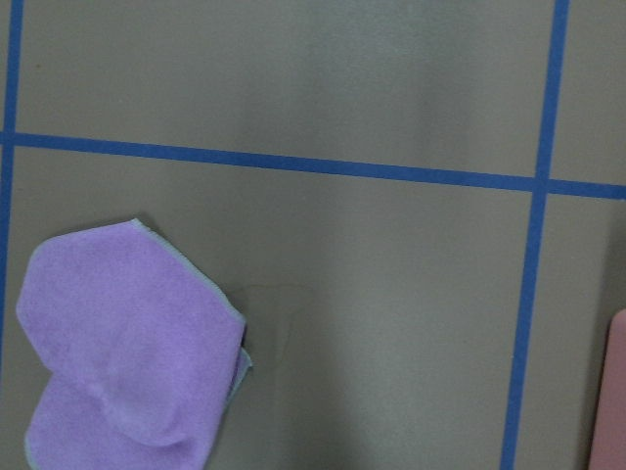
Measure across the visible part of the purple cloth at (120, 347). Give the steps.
Actual size ≈ 15.9 cm
Opposite edges: (38, 353), (241, 339)
Apparent size = √((241 - 38)² + (353 - 339)²) = 203 px
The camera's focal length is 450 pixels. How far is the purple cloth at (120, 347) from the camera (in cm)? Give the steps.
Depth = focal length × actual size / apparent size = 450 × 15.9 / 203 = 35.2 cm
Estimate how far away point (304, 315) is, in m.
0.339
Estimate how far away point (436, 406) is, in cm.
33.3
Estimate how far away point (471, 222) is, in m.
0.325
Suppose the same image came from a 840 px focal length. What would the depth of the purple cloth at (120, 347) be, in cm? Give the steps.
Depth = focal length × actual size / apparent size = 840 × 15.9 / 203 = 65.8 cm
